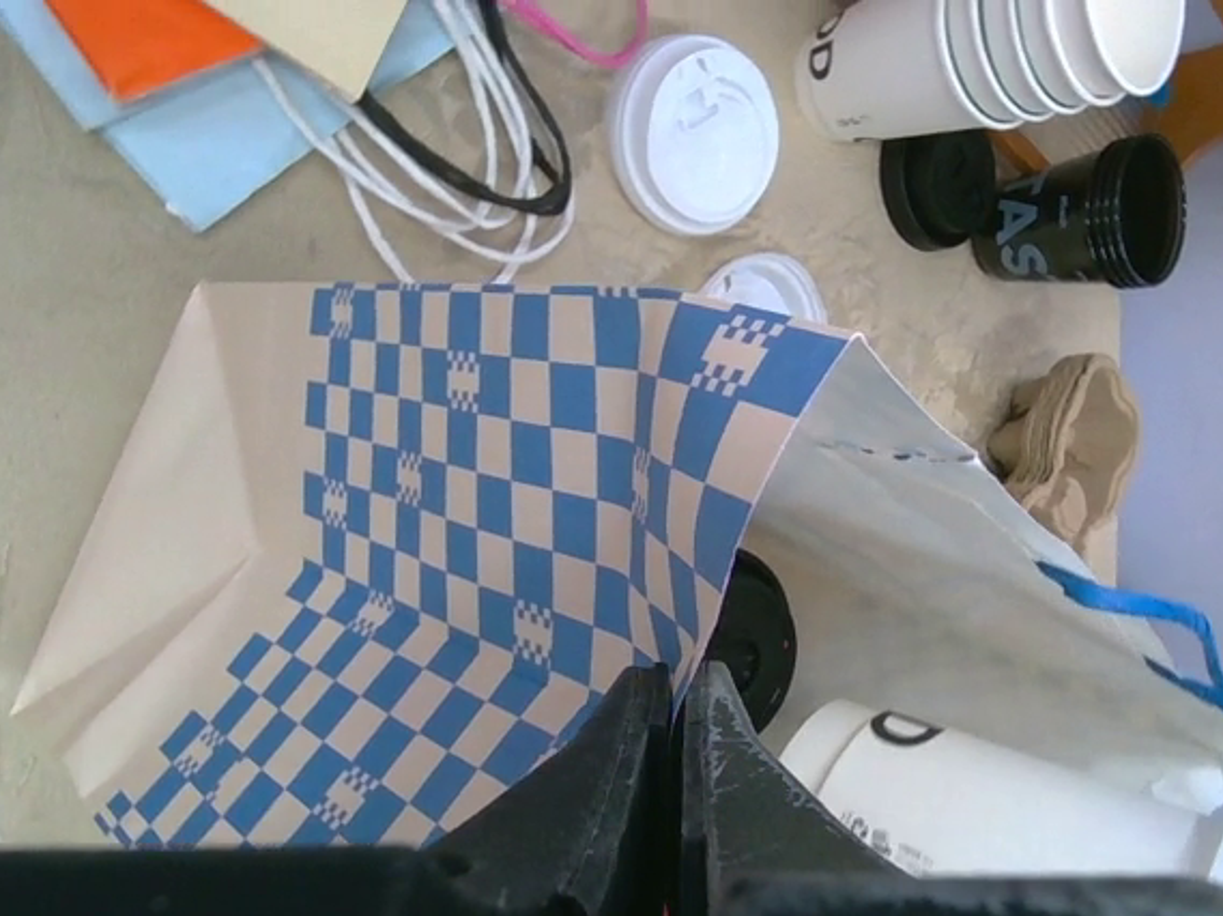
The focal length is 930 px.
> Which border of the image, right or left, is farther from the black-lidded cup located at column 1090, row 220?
left
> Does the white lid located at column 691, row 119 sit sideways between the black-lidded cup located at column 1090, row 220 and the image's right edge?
no
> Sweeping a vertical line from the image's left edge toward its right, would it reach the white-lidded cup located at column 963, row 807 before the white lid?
no
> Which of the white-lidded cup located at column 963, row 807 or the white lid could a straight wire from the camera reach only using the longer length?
the white lid
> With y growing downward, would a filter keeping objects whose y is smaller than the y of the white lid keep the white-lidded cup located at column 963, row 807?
no
